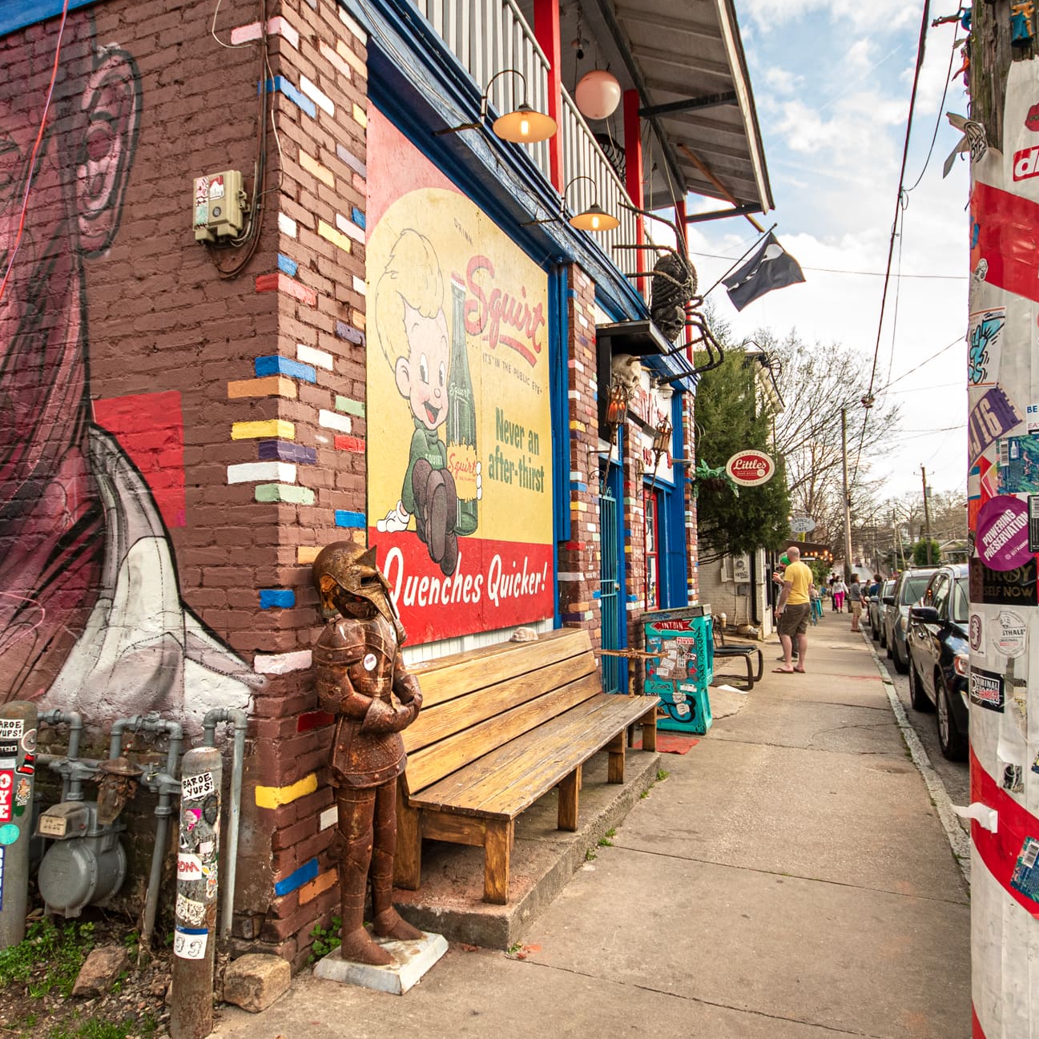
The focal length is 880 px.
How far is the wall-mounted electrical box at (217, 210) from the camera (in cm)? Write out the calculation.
Edges: (219, 172), (219, 241)
Physical span ≈ 28.7 cm
Span in pixels = 241 - 172 = 69 px
Distance from the camera = focal length · physical span / span in pixels = 880 · 28.7 / 69 = 366.0 cm
